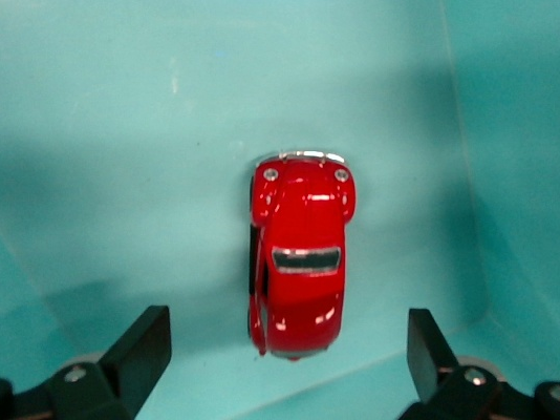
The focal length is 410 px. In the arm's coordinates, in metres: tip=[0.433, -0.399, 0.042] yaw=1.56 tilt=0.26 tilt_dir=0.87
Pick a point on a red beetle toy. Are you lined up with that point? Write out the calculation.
Red beetle toy: at (300, 263)
Where the gripper would land: (288, 301)
Offset right in the picture ≈ 0.006 m
Offset up in the picture ≈ 0.017 m
Picture right, in the arm's axes = (cos(yaw), sin(yaw)) = (cos(1.56), sin(1.56)) = (0.011, 1.000)
Picture up, in the arm's axes = (-sin(yaw), cos(yaw)) = (-1.000, 0.011)
Move = offset right × picture right + offset up × picture up = 0.006 × (0.011, 1.000) + 0.017 × (-1.000, 0.011) = (-0.017, 0.006) m
Goal = tip + move = (0.433, -0.399) + (-0.017, 0.006) = (0.416, -0.393) m
Distance to move = √((-0.017)² + 0.006²) = 0.018 m
Lined up (within 0.02 m)? 0.018 < 0.02, so yes
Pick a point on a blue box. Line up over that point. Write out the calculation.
Blue box: at (137, 75)
Where the gripper would land: (288, 301)
Offset right in the picture ≈ -0.055 m
Offset up in the picture ≈ 0.094 m
Picture right, in the arm's axes = (cos(yaw), sin(yaw)) = (cos(1.56), sin(1.56)) = (0.011, 1.000)
Picture up, in the arm's axes = (-sin(yaw), cos(yaw)) = (-1.000, 0.011)
Move = offset right × picture right + offset up × picture up = -0.055 × (0.011, 1.000) + 0.094 × (-1.000, 0.011) = (-0.095, -0.054) m
Goal = tip + move = (0.433, -0.399) + (-0.095, -0.054) = (0.338, -0.453) m
Distance to move = √((-0.095)² + (-0.054)²) = 0.109 m
Already lined up (within 0.02 m)? 0.109 ≥ 0.02, so no
